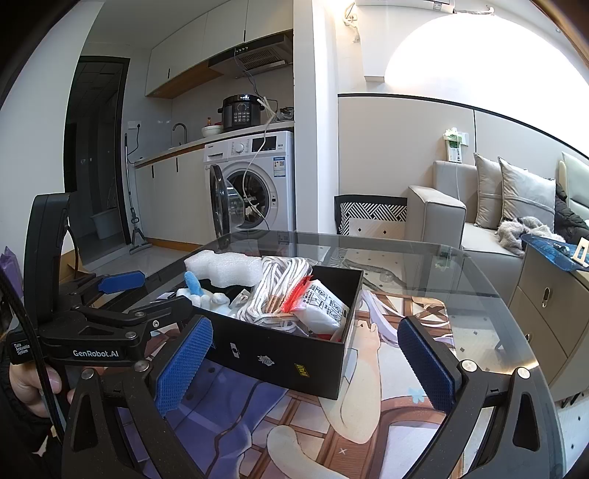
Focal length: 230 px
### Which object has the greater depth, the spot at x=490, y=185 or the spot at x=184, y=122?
The spot at x=184, y=122.

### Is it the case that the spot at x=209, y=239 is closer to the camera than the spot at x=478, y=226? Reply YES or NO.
NO.

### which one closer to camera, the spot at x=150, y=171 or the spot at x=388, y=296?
The spot at x=388, y=296.

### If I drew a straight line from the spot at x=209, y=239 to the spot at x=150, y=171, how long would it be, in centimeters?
95.0 centimetres.

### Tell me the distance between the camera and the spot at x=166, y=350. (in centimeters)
7.2 centimetres.

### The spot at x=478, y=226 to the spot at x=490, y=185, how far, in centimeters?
27.2 centimetres.

